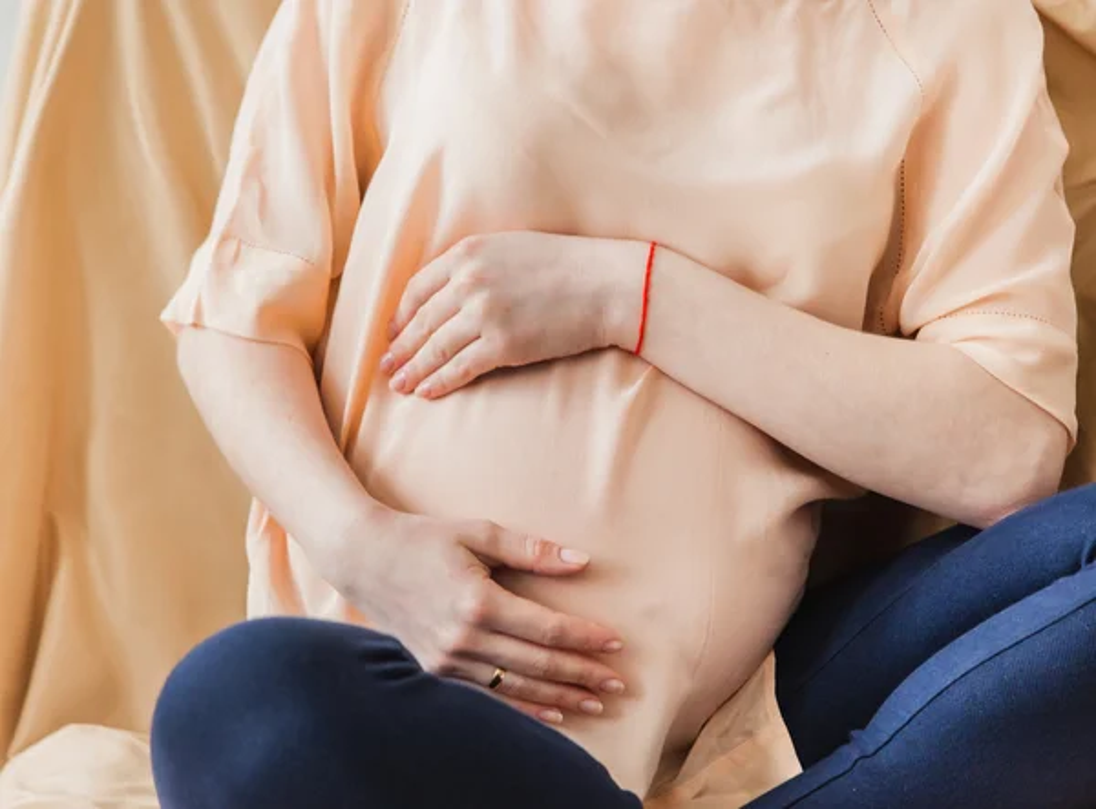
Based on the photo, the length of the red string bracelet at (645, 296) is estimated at 59 millimetres.
